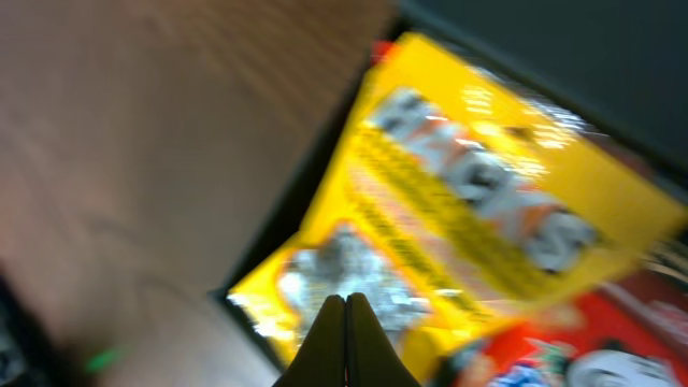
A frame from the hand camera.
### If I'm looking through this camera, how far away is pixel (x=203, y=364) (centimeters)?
30.8 centimeters

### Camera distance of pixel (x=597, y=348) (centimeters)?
11.5 centimeters

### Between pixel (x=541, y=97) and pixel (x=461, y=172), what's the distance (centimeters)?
4.0 centimeters

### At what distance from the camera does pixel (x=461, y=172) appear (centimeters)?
13.6 centimeters

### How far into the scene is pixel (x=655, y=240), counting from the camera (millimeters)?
110 millimeters

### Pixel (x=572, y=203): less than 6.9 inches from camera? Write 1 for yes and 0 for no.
1

